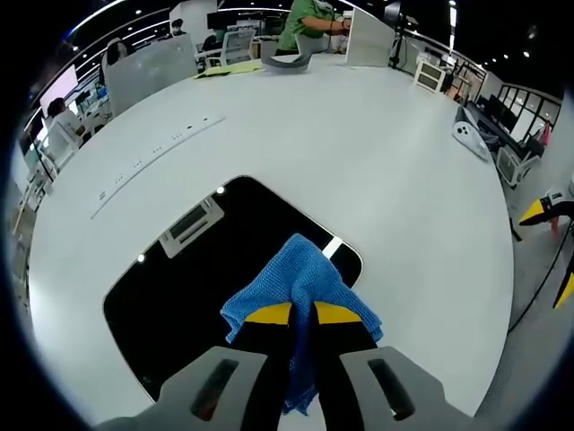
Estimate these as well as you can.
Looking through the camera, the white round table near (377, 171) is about 228 millimetres away.
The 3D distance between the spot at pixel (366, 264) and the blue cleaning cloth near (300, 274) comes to 71 millimetres.
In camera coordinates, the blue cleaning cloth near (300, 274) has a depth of 119 millimetres.
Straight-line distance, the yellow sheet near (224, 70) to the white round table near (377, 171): 718 millimetres.
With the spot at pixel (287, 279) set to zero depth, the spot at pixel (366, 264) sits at 41 millimetres.
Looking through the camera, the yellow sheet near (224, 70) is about 533 millimetres away.
